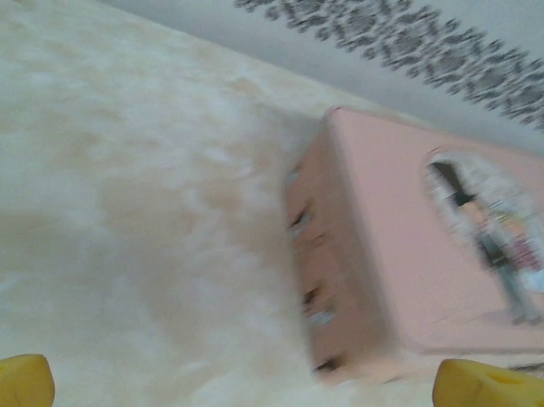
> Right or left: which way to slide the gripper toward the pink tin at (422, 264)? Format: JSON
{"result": "right"}
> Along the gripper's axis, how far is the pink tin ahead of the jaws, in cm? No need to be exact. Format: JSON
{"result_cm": 12}
